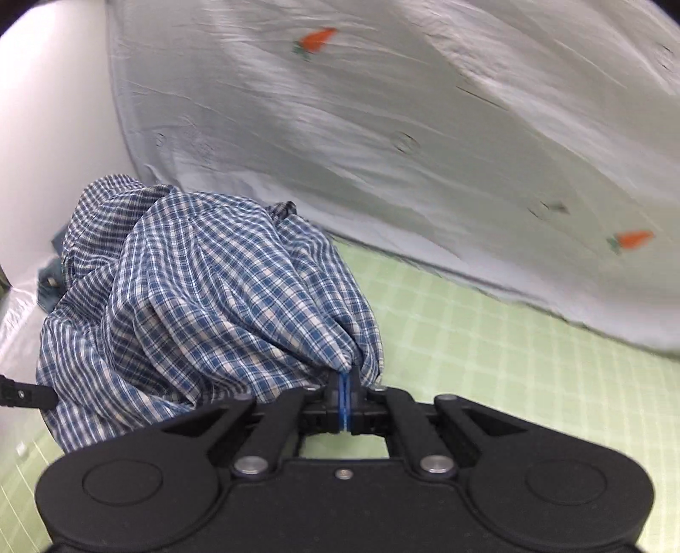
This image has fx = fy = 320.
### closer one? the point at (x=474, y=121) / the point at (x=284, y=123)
the point at (x=474, y=121)

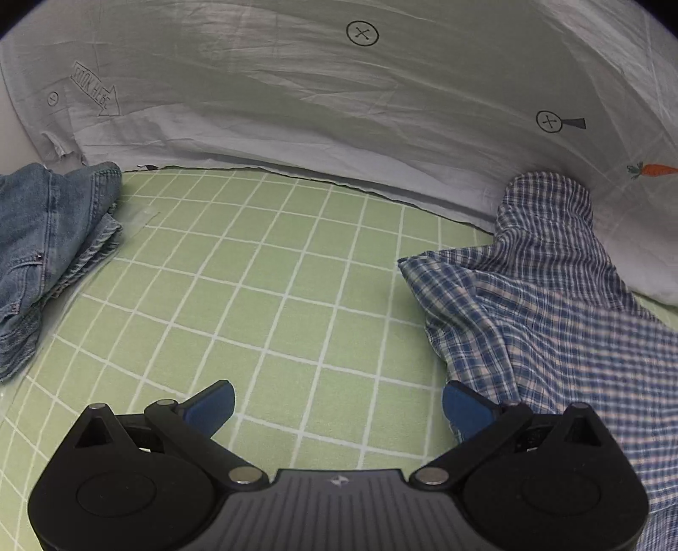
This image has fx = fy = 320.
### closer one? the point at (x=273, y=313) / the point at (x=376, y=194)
the point at (x=273, y=313)

